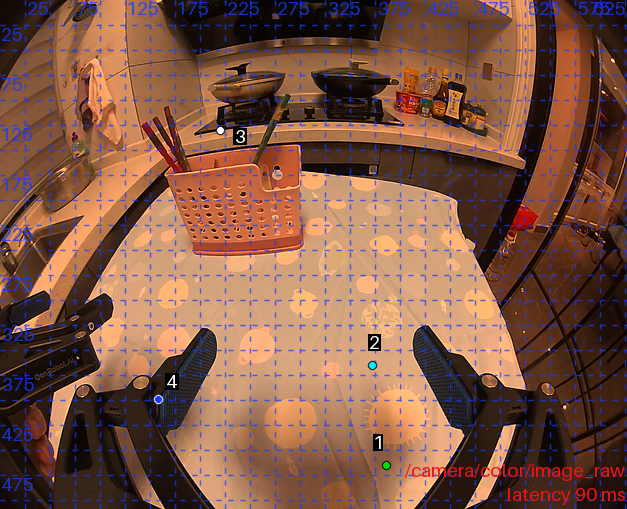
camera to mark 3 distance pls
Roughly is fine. about 28 inches
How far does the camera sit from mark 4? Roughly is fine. about 2 inches
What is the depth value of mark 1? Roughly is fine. about 6 inches
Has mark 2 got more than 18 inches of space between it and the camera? no
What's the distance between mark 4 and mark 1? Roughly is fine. about 9 inches
